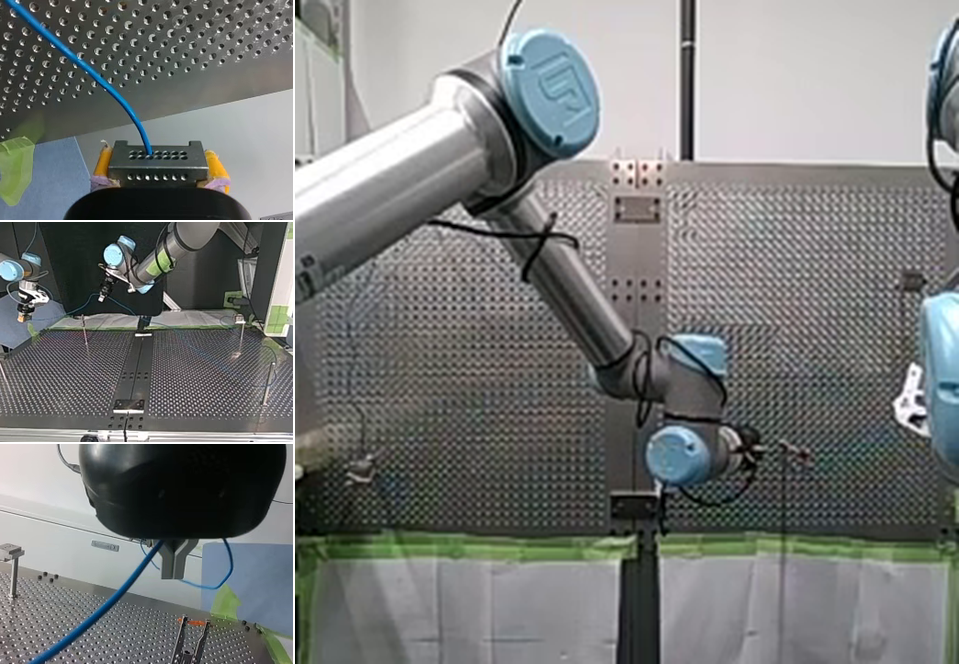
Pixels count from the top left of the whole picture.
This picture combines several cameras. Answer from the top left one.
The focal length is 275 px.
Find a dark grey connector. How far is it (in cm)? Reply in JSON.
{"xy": [157, 173], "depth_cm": 11.2}
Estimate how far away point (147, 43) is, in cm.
29.5
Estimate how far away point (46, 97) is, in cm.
33.8
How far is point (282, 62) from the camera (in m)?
0.33
